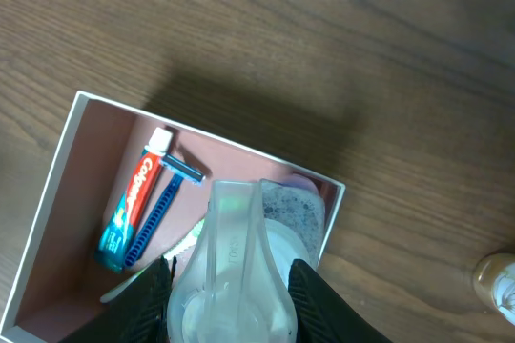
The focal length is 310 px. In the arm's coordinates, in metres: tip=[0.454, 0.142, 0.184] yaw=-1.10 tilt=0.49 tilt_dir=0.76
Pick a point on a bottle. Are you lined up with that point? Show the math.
Bottle: pixel (505, 272)
Going straight down, the gripper lands at: (228, 283)
Gap right in the image ~ 0.181 m
Gap up in the image ~ -0.035 m (measured parallel to the ground, though from here the point appears above the landing spot)
Image right, in the arm's axes = (cos(yaw), sin(yaw)) = (cos(-1.10), sin(-1.10)) = (0.454, -0.891)
Image up, in the arm's axes = (-sin(yaw), cos(yaw)) = (0.891, 0.454)
Move = gap right * image right + gap up * image up = 0.181 * (0.454, -0.891) + (-0.035) * (0.891, 0.454) = (0.051, -0.177) m
Goal = tip + move = (0.454, 0.142) + (0.051, -0.177) = (0.505, -0.035) m
Distance to move = sqrt(0.051**2 + (-0.177)**2) = 0.184 m
Lined up (within 0.02 m)? 0.184 >= 0.02, so no
